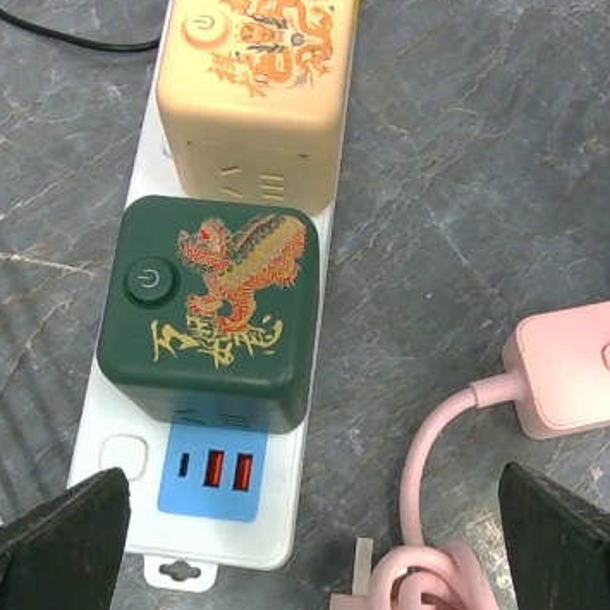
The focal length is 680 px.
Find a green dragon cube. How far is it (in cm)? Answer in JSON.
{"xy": [210, 322], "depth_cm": 18.1}
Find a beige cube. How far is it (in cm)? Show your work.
Pixel: (255, 57)
Endpoints: (159, 81), (345, 103)
Size in the image = √((345 - 159)² + (103 - 81)²) = 187 px
Actual size ≈ 5.6 cm
Depth = focal length × actual size / size in the image = 680 × 5.6 / 187 = 20.4 cm
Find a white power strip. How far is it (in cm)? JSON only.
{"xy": [122, 435], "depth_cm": 23.2}
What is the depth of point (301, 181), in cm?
22.7
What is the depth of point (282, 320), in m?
0.181
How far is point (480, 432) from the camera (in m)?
0.265
